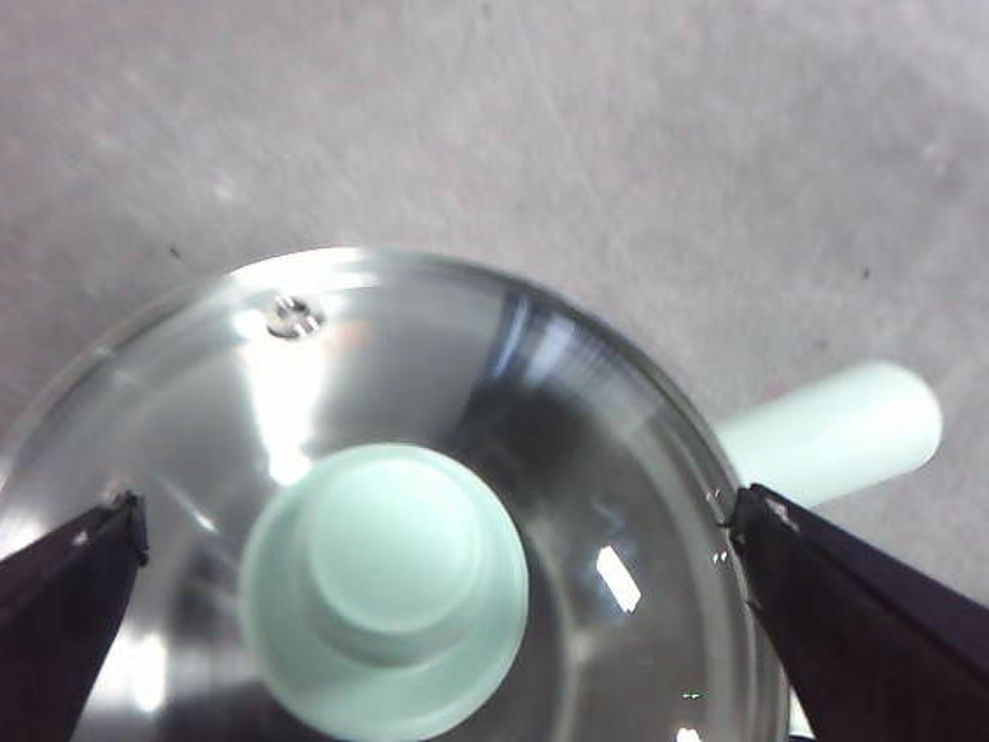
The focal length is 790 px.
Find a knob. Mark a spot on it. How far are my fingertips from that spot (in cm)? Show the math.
Where the fingertips would meet: pixel (448, 513), depth ~ 12.3 cm
Knob: pixel (385, 585), depth ~ 11.6 cm
Ahead = object depth - fingertip depth = 11.6 - 12.3 = -0.7 cm
Right of the fingertips ~ -0.9 cm
Down from the fingertips ~ 0.9 cm
Total distance = sqrt(ahead**2 + right**2 + down**2) = sqrt((-0.7)**2 + (-0.9)**2 + 0.9**2) = 1.5 cm
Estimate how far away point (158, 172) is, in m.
0.37
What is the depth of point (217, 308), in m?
0.18
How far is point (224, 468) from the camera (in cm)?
17.6
